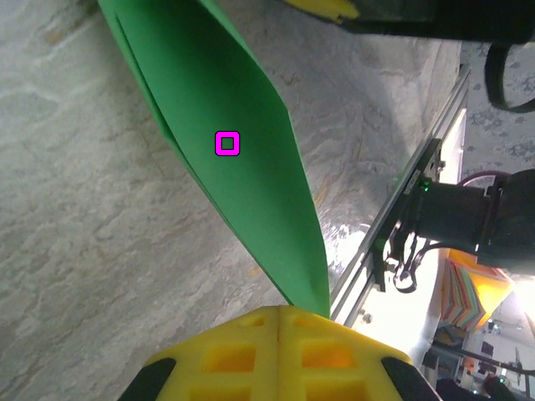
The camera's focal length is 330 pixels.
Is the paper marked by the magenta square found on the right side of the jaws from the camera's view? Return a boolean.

False

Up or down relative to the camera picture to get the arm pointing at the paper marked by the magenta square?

up

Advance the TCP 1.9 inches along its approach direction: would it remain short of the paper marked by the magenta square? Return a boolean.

False

